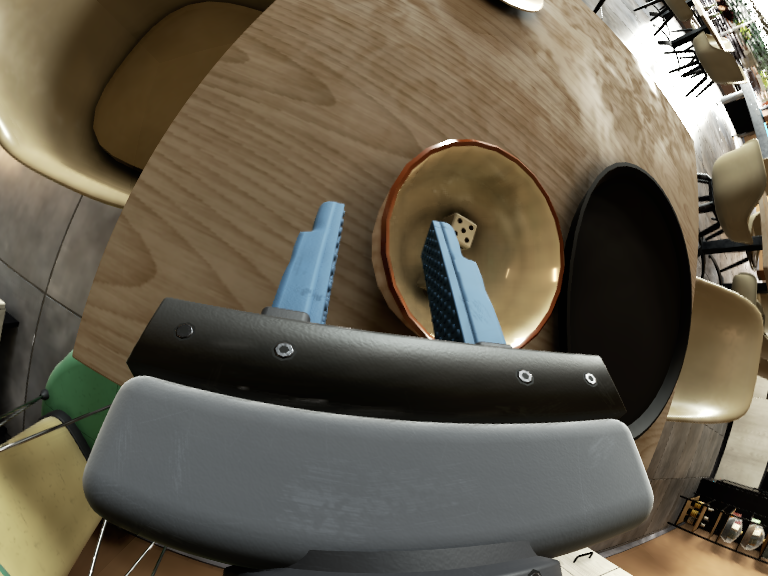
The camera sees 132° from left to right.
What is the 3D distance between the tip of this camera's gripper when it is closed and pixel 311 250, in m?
0.051

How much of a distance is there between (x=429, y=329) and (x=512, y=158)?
4.81 inches

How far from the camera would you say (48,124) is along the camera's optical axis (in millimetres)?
281

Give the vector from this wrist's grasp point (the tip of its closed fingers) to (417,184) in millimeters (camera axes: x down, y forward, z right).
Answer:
(-41, 59, 22)

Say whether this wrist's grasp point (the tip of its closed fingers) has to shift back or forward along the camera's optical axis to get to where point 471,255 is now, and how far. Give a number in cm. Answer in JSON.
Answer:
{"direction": "forward", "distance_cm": 9.7}

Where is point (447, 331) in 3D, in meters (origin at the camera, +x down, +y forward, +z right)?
(0.014, 0.105, 0.020)

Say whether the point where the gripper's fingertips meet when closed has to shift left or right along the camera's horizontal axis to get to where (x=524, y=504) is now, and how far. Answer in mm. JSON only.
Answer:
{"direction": "right", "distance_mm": 23}

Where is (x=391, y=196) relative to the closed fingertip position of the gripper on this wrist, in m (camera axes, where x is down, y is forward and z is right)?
(-0.020, 0.012, 0.004)

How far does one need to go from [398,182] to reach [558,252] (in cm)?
12.1

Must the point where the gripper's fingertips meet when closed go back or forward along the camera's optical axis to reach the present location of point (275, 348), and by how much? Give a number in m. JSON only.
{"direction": "back", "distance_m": 0.092}

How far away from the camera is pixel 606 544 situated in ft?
4.955

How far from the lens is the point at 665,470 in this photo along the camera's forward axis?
5.757 ft

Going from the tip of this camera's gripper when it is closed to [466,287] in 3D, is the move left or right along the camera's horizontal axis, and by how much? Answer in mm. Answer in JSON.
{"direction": "right", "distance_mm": 28}

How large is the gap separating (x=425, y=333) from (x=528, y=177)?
0.407ft

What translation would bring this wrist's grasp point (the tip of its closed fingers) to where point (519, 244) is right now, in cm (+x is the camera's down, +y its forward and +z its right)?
(-0.6, 8.2, 10.1)

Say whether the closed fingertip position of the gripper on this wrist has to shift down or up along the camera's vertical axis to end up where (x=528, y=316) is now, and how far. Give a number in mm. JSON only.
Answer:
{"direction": "down", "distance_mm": 45}

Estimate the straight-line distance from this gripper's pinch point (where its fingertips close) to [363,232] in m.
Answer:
0.079

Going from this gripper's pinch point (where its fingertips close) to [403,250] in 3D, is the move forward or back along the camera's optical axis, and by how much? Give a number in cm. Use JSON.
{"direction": "forward", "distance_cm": 8.0}

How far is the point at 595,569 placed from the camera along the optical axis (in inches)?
36.63

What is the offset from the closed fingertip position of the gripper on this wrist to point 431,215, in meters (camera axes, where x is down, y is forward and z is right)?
(-0.027, 0.087, 0.034)
